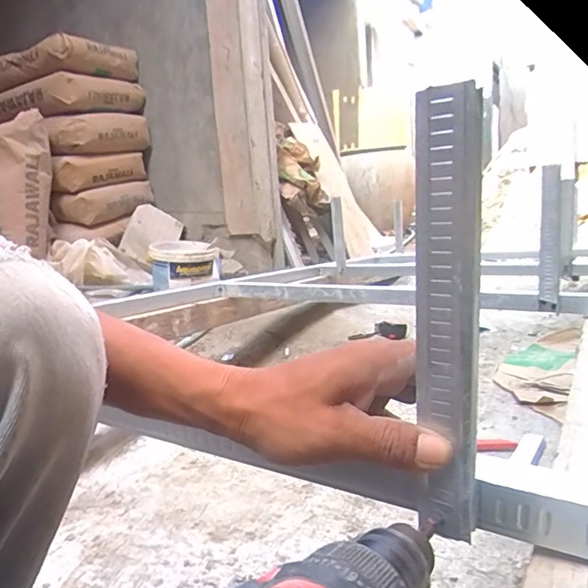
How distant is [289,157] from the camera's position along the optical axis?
91.14 inches

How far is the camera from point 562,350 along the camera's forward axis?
126.5 centimetres

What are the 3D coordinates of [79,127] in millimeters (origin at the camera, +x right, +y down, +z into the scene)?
(-832, -647, 1956)

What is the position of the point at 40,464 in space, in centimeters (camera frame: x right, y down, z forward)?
(-11.1, 7.5, 22.1)

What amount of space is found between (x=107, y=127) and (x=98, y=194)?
295 millimetres

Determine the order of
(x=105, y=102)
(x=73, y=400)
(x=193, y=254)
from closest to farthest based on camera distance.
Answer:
(x=73, y=400)
(x=193, y=254)
(x=105, y=102)

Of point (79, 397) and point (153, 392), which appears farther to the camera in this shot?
point (153, 392)

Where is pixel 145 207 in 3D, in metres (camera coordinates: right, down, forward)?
(-0.615, -0.358, 2.089)

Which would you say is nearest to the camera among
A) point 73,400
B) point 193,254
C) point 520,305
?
point 73,400

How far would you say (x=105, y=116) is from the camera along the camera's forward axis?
205.0 centimetres

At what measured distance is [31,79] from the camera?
6.635 ft

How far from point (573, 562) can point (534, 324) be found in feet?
4.768

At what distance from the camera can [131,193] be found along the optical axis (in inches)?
82.32

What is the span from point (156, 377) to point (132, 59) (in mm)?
2285

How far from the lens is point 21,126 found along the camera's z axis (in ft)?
5.878

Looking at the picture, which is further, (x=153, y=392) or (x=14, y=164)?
(x=14, y=164)

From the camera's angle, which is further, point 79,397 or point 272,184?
point 272,184

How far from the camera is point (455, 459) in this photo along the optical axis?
0.825ft

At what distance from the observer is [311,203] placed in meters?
2.313

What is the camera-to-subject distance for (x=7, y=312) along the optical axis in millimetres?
194

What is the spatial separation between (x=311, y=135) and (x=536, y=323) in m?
1.542

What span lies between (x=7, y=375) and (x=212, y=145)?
1.993 m

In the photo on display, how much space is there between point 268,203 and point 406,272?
0.779m
